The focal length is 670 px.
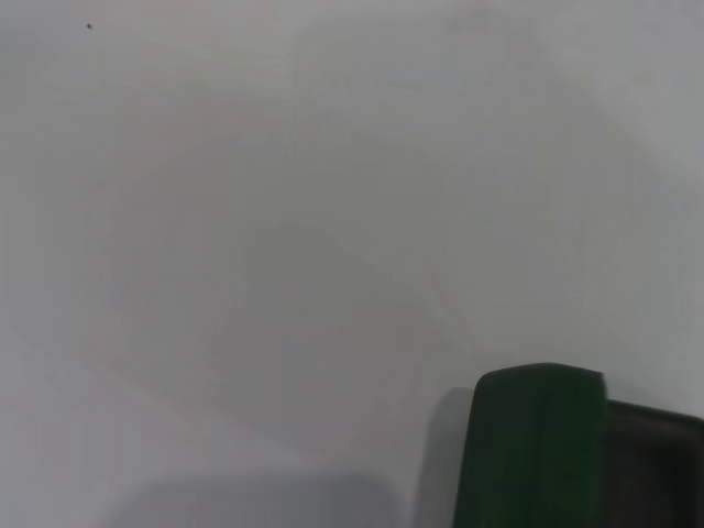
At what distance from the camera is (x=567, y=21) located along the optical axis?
365 millimetres

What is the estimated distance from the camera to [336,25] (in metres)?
0.374

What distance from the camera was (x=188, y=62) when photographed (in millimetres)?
378

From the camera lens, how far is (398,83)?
0.365m

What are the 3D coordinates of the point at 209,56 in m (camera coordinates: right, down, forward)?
(-0.075, -0.118, 0.378)

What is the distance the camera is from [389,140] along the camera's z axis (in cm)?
35.9

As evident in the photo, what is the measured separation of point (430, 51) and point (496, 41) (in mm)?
36

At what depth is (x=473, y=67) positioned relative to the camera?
36.4 centimetres

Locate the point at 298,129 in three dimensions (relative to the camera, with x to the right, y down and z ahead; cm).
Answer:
(-2.5, -7.5, 36.4)

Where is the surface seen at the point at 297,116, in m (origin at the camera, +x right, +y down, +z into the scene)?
(-0.025, -0.082, 0.365)

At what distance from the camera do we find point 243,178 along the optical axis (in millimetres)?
359

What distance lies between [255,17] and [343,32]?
51mm

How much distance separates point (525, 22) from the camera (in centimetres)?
36.7

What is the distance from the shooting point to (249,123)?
14.43 inches

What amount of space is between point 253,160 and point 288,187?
0.025 metres
